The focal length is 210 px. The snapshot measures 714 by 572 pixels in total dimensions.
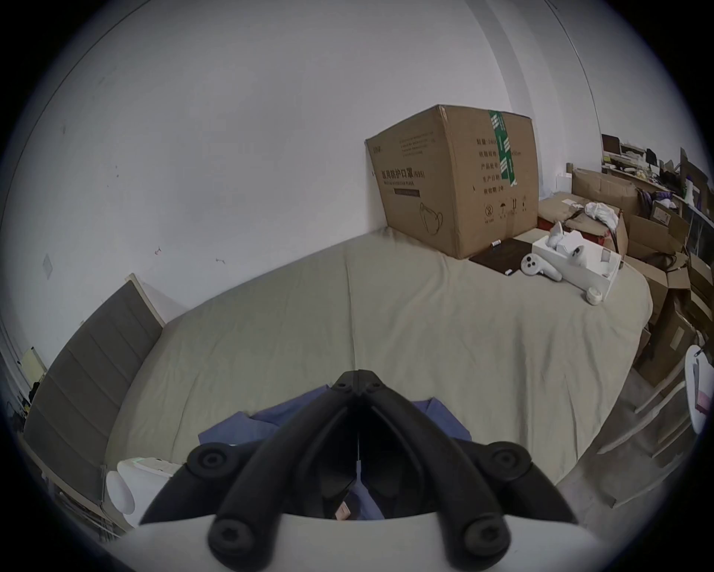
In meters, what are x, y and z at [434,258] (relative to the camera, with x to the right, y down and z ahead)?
(0.269, -0.096, 0.692)

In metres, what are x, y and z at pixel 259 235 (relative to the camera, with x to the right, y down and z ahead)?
(-0.490, -0.253, 0.971)

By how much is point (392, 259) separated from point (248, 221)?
71.6 cm

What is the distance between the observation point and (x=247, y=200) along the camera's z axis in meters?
0.879

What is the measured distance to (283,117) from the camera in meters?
0.754

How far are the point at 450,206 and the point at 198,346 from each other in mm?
994

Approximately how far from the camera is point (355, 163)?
0.964m

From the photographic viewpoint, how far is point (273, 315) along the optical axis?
0.655m

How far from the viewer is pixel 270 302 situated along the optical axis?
2.438 ft

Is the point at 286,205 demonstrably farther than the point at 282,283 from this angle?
Yes

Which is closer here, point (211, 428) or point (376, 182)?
point (211, 428)

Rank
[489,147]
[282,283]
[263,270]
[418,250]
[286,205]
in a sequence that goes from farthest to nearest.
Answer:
[263,270], [286,205], [282,283], [418,250], [489,147]

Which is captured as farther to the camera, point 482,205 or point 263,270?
point 263,270

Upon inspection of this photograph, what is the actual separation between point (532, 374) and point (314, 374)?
0.419 meters

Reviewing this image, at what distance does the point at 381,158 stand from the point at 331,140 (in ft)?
0.869

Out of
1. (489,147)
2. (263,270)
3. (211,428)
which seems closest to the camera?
(211,428)

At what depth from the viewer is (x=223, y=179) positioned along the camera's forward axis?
0.796 metres

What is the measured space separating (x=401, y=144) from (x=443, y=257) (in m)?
0.459

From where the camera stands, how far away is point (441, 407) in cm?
28.1

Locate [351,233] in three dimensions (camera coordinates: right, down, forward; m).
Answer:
(-0.030, -0.287, 1.118)

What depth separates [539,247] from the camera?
0.466 m

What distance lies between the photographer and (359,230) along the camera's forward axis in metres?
1.125

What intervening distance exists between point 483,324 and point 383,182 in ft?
2.792
